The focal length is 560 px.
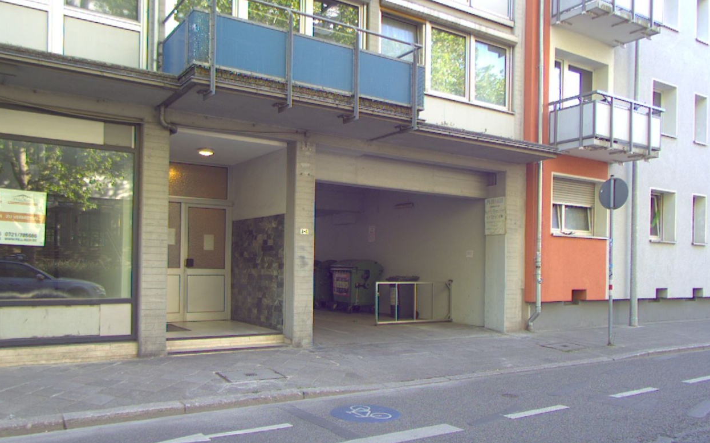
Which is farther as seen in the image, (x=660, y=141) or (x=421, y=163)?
(x=660, y=141)

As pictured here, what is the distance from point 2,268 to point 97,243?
38.8ft

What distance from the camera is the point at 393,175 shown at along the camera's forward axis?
37.7ft

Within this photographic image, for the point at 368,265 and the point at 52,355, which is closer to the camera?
the point at 52,355

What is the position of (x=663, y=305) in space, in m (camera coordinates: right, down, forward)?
(8.45, 2.27, 16.47)

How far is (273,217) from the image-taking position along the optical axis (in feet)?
32.5

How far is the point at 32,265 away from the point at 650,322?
19300mm

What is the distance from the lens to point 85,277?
10.9 m

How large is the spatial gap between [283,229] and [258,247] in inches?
37.3

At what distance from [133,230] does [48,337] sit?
6.01 feet

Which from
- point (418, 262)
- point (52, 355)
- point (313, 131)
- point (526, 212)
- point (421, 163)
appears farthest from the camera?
point (418, 262)

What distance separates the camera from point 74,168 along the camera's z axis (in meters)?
9.63

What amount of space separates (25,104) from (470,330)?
29.5ft

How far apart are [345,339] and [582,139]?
6.60 m

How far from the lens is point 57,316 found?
7231mm

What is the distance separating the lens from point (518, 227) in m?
12.9

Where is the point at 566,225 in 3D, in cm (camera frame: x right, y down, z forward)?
(502, 12, 1419)

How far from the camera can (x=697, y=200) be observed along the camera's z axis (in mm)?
17395

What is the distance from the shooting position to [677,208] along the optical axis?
653 inches

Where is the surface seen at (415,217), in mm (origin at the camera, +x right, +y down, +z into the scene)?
(1535, -77, 14963)

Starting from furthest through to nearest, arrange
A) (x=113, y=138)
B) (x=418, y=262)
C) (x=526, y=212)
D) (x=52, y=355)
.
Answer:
(x=418, y=262) > (x=526, y=212) > (x=113, y=138) > (x=52, y=355)

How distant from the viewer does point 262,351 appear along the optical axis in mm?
8410
